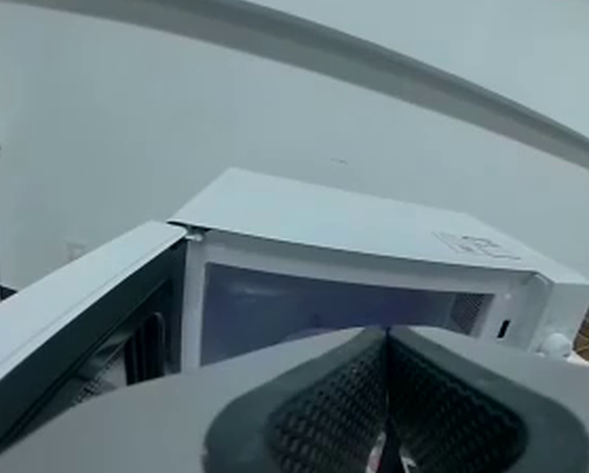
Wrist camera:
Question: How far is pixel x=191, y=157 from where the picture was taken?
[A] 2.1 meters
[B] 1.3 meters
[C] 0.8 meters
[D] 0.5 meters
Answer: B

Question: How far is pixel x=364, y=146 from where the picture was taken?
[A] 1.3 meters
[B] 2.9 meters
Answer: A

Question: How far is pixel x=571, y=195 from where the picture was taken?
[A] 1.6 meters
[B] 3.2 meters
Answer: A

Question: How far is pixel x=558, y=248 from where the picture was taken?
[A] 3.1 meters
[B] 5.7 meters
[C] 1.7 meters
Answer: C

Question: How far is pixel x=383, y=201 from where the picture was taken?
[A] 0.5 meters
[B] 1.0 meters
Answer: A

